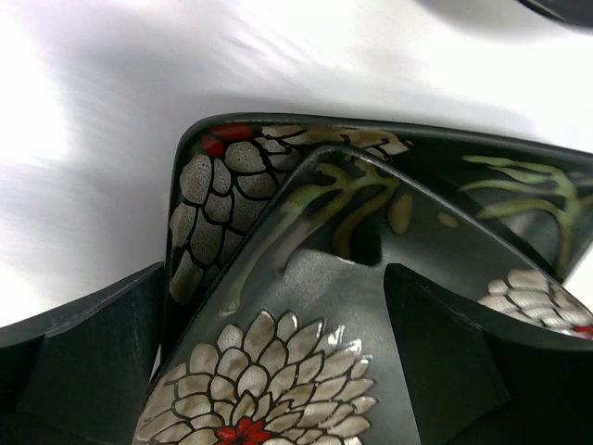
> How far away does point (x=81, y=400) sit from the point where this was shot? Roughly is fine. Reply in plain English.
The distance between the lens and point (x=81, y=400) is 8 cm.
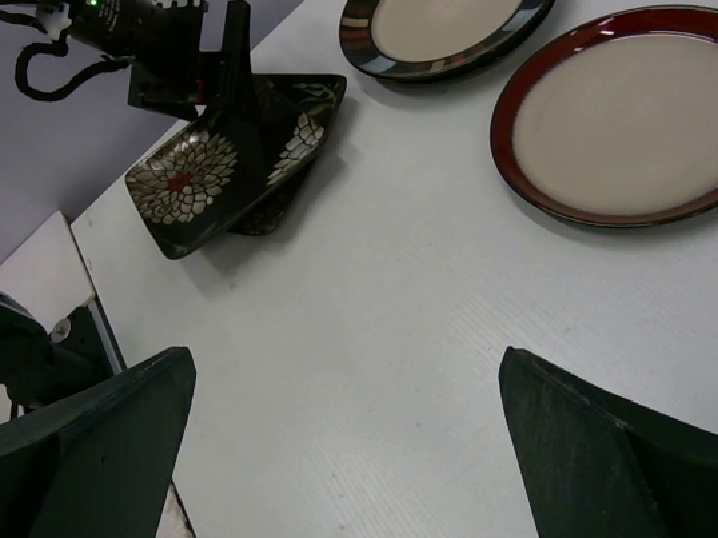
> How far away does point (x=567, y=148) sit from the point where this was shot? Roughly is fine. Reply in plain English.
The distance between the lens and point (x=567, y=148) is 41 cm.
